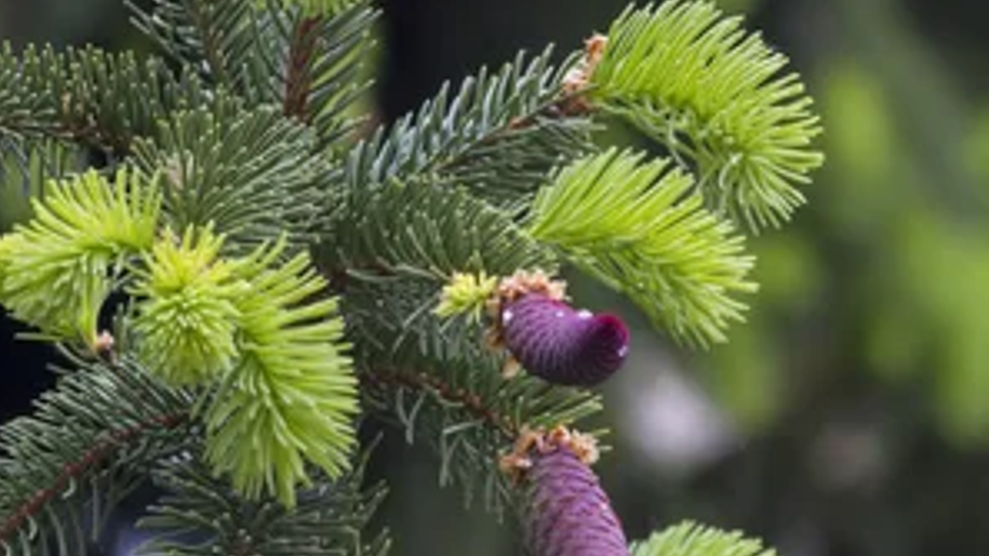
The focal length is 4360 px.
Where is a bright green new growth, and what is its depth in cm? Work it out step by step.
Pixel: (284, 384)
Edges: (274, 494), (298, 254)
Apparent size = sqrt((298 - 274)^2 + (494 - 254)^2) = 241 px
Real size ≈ 4.5 cm
Depth = focal length * real size / apparent size = 4360 * 4.5 / 241 = 81.4 cm
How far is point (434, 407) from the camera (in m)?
0.884
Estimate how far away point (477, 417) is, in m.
0.875
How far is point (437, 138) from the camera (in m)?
0.915
